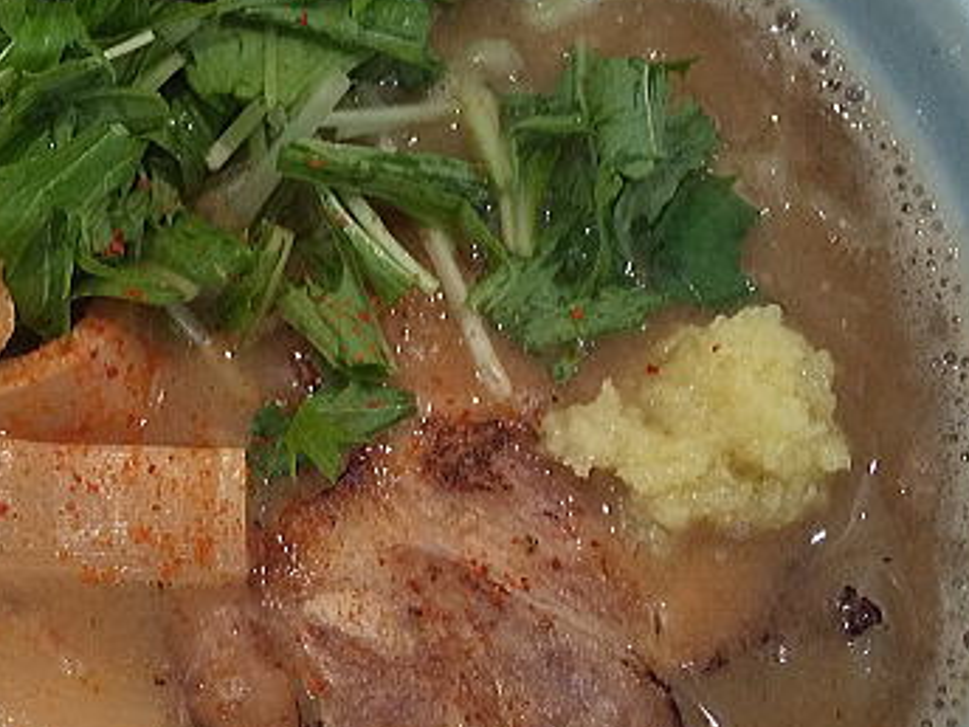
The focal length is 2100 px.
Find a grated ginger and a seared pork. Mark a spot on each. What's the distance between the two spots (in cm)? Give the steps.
Grated ginger: pixel (714, 426), depth ≈ 23.7 cm
Seared pork: pixel (440, 649), depth ≈ 23.9 cm
Offset in the image plane ≈ 4.0 cm
Depth offset = 23.9 - 23.7 = 0.2 cm
Straight-line distance = √(offset in the image plane² + depth offset²) = √(4.0² + 0.2²) = 4.0 cm
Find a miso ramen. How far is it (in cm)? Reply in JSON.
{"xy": [223, 435], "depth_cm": 25.0}
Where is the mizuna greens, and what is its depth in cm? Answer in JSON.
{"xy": [159, 77], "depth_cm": 24.7}
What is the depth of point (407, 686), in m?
0.237
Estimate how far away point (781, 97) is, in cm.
26.1
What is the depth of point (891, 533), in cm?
24.4
